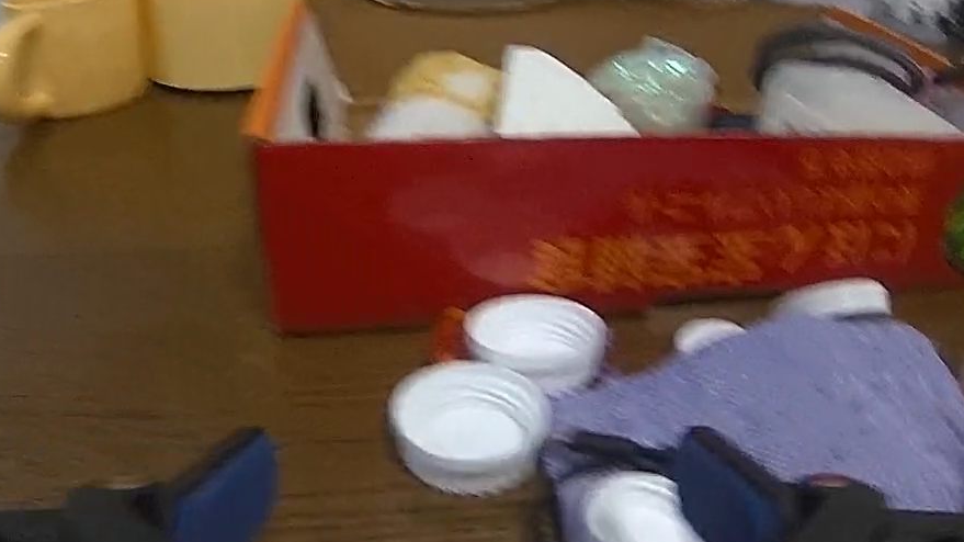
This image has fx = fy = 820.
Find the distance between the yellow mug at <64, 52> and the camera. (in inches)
The yellow mug at <64, 52> sits about 17.7 in away.

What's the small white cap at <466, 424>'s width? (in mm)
I'd say 42 mm.

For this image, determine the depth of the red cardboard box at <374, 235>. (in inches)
Roughly 10.1 in from the viewpoint.

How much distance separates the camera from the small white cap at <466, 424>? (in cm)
I'd estimate 21.4 cm.

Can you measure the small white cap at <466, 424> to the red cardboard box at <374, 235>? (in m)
Close to 0.071 m.

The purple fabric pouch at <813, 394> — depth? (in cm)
The camera is 21.5 cm from the purple fabric pouch at <813, 394>.

